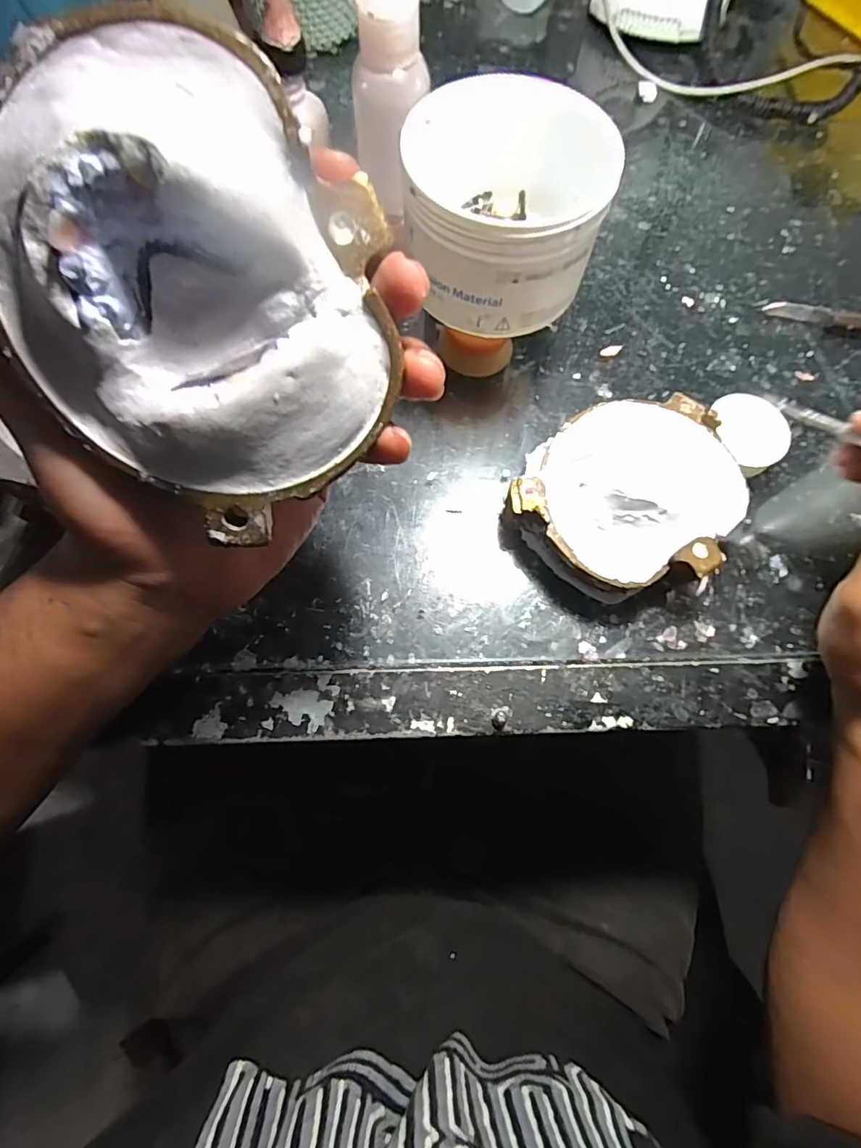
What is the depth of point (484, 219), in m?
0.206
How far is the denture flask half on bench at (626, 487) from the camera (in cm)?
25.9
